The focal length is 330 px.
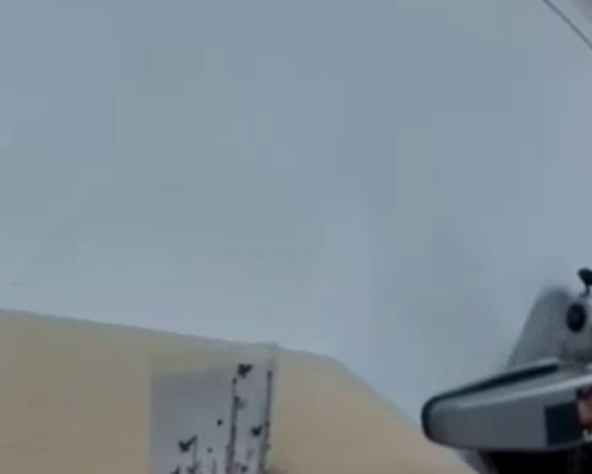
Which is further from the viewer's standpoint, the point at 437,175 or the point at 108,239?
the point at 437,175

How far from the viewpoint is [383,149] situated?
0.804 meters

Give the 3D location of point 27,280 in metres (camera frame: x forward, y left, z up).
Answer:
(0.514, 0.522, -0.053)

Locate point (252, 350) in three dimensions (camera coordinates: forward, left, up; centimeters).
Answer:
(60.6, 7.5, -21.1)

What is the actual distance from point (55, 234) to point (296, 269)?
19.61 inches

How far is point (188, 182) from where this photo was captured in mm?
646

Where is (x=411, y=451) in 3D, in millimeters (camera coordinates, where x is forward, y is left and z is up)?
(372, -163, -247)

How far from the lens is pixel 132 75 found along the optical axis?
615 millimetres

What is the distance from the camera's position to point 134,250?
601 millimetres

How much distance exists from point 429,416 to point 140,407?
284 millimetres

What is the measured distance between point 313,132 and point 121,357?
1.915 feet

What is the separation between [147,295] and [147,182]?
0.226 m

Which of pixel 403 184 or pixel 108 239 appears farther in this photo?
pixel 403 184

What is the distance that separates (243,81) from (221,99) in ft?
0.197

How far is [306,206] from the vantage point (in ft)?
2.402

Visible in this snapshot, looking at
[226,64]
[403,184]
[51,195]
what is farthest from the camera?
[403,184]

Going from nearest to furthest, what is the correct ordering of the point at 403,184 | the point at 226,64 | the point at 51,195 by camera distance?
the point at 51,195, the point at 226,64, the point at 403,184

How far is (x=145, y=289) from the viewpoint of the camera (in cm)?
60.6

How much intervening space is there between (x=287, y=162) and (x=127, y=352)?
48.7 centimetres

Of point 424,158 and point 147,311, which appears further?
point 424,158

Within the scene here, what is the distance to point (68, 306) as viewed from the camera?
1.785 feet

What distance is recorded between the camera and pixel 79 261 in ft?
1.835

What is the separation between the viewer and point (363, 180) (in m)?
0.782
